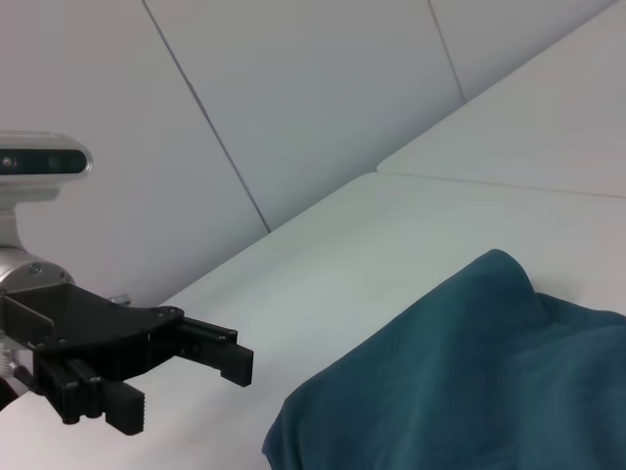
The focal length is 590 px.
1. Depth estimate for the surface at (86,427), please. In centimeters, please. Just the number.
59.4
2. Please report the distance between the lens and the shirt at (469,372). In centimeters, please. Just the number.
39.5
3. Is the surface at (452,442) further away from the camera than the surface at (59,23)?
no
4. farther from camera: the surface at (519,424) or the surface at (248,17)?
surface at (248,17)
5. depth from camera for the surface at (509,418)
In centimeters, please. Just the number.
34.8
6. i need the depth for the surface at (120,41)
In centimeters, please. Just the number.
76.7
